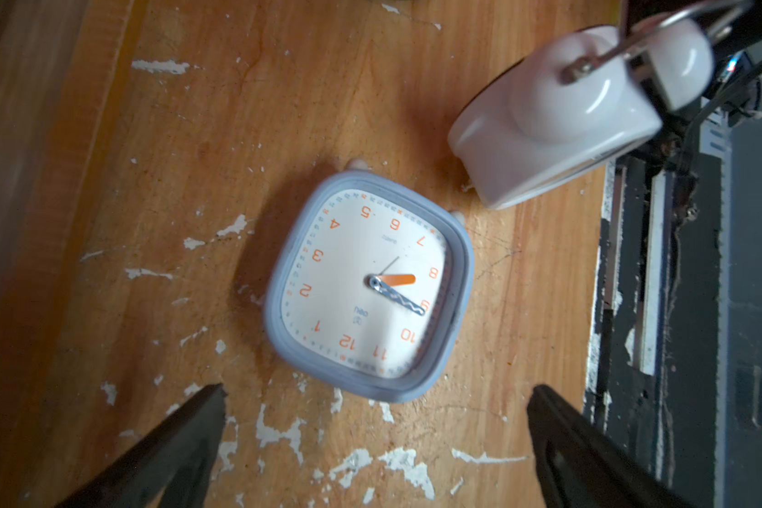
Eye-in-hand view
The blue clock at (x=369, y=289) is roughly 9 centimetres across.
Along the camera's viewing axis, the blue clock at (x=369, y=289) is 16 centimetres out.
